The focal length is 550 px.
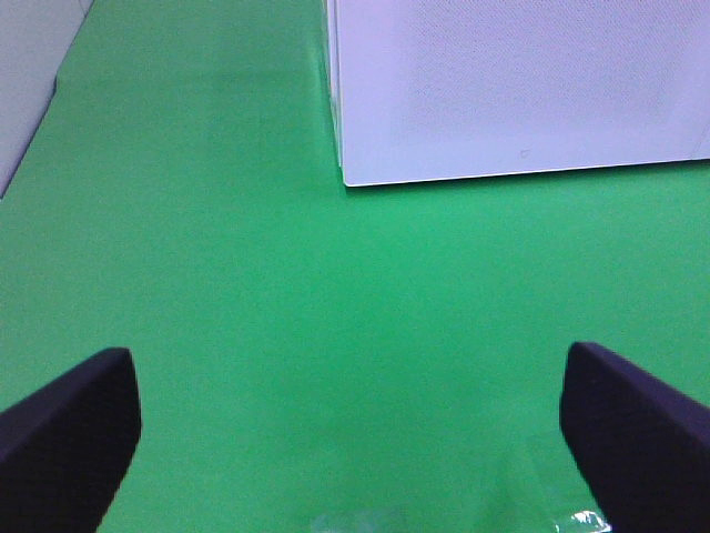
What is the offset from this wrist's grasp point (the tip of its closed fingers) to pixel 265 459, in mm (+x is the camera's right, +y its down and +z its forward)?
(-59, 116, 255)

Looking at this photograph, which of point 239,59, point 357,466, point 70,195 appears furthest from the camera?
point 239,59

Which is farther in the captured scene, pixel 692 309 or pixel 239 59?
pixel 239 59

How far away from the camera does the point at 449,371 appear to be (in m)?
0.418

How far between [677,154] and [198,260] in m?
0.488

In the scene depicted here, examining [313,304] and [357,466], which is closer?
[357,466]

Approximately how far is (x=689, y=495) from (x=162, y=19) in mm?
894

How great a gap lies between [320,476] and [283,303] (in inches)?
5.83

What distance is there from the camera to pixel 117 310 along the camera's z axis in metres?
0.463

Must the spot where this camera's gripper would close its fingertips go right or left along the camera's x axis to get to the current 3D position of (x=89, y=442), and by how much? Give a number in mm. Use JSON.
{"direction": "left", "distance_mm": 47}

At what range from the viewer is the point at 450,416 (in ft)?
1.290

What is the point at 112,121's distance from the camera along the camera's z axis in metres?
0.648

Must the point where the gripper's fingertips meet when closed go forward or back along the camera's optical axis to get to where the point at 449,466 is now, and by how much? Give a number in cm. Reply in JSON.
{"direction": "forward", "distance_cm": 24.8}

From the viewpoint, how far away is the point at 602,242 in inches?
19.85

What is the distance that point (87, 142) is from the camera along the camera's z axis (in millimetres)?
621

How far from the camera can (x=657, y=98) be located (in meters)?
0.510

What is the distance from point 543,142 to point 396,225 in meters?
0.164

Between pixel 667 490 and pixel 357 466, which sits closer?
pixel 667 490

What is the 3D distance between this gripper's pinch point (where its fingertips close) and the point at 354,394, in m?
0.297

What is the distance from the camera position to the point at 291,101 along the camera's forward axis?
0.671 metres

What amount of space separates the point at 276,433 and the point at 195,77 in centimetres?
49.9

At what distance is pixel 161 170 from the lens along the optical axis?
1.922 ft

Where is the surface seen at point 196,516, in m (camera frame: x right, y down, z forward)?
(-0.099, 0.174, 0.352)

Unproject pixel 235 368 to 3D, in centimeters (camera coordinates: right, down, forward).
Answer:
(-9.1, 9.7, 42.4)

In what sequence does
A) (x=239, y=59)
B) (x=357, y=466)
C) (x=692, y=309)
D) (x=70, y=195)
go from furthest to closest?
(x=239, y=59)
(x=70, y=195)
(x=692, y=309)
(x=357, y=466)

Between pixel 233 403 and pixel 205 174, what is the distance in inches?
10.56

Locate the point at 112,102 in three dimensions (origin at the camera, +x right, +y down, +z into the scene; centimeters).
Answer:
(-29.3, -17.0, 67.3)
